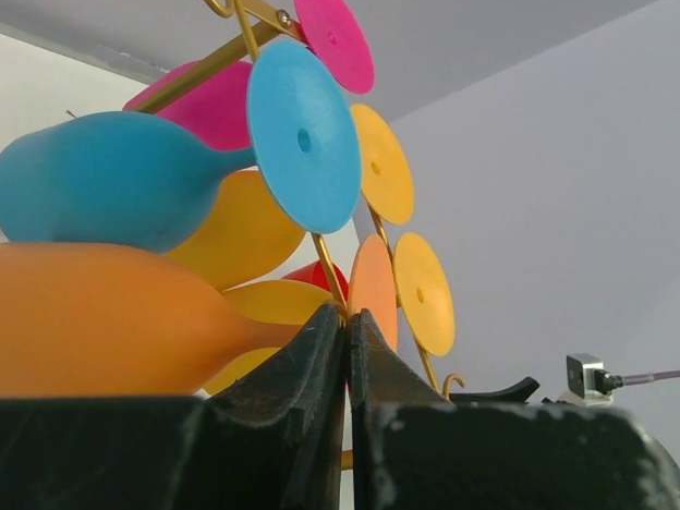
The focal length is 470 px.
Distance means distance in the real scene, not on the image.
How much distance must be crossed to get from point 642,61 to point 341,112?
80.7 cm

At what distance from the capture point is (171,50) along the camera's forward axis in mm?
609

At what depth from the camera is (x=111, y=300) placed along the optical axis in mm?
141

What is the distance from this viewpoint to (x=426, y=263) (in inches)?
11.51

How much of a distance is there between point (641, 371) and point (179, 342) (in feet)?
2.851

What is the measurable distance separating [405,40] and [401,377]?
71.4 cm

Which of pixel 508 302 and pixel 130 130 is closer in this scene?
pixel 130 130

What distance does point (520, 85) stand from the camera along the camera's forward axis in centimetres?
86.8

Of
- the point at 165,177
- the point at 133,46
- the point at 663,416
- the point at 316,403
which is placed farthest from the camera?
the point at 663,416

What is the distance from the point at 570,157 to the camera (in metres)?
0.829

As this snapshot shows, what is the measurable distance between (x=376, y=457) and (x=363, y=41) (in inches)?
12.32

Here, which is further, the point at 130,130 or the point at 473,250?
the point at 473,250

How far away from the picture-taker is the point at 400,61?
0.765 meters

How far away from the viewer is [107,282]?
0.475 ft

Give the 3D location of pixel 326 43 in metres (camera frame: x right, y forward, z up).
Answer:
(-0.007, 0.270, 0.120)

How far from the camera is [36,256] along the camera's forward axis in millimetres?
150

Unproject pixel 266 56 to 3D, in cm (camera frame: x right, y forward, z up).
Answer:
(-2.5, 16.6, 6.9)

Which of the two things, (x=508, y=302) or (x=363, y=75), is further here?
(x=508, y=302)

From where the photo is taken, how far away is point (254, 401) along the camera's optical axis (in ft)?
0.251

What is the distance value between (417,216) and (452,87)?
25.8 cm

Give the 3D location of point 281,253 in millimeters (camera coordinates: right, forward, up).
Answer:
(-40, 331, 1)

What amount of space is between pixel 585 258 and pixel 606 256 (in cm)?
3.3

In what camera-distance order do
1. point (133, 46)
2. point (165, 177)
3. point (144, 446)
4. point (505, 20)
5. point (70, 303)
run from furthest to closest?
1. point (505, 20)
2. point (133, 46)
3. point (165, 177)
4. point (70, 303)
5. point (144, 446)
